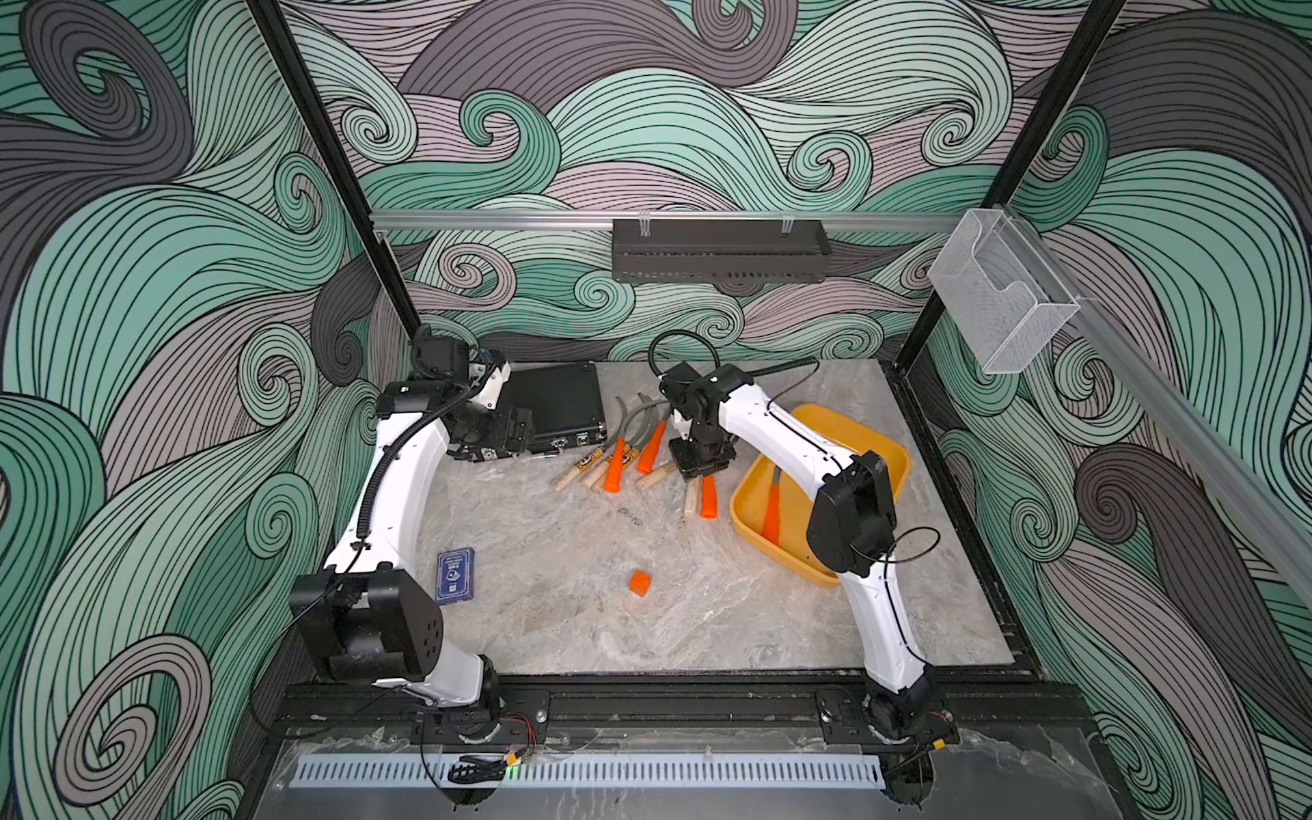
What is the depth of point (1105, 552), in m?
0.74
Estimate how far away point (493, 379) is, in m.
0.76
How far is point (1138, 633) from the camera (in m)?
0.69
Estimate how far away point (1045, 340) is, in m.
0.79
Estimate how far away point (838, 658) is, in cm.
80.7
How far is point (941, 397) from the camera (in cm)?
113.2
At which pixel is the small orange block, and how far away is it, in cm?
(638, 583), 86.0 cm
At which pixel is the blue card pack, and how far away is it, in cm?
(454, 567), 88.2 cm
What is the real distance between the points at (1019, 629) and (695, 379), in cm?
73.7
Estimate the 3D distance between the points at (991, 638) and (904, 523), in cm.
22.2
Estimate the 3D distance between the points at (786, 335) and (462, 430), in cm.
84.3
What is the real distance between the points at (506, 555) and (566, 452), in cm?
24.6
